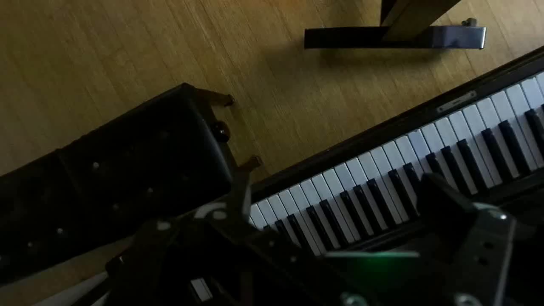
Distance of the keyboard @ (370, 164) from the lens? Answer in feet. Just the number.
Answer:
1.9
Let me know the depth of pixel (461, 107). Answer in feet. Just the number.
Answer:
1.7
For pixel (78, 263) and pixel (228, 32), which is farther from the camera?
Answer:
pixel (78, 263)
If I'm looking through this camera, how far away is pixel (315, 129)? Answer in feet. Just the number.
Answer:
4.3
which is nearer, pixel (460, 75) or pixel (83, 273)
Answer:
pixel (460, 75)
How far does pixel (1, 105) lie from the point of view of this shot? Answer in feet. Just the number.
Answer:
5.3
